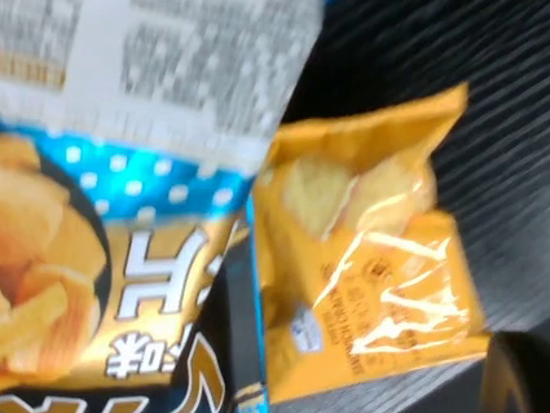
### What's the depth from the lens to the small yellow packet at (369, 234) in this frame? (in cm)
20 cm

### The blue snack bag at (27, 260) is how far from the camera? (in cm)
17 cm

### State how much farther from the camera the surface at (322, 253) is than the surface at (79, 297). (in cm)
3 cm

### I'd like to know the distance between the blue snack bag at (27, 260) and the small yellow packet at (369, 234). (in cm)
9 cm

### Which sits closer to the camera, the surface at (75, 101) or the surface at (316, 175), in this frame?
the surface at (75, 101)

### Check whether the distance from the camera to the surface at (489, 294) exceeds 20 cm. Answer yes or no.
yes

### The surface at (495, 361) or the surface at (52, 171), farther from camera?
the surface at (52, 171)

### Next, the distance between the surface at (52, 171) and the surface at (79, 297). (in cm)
3 cm

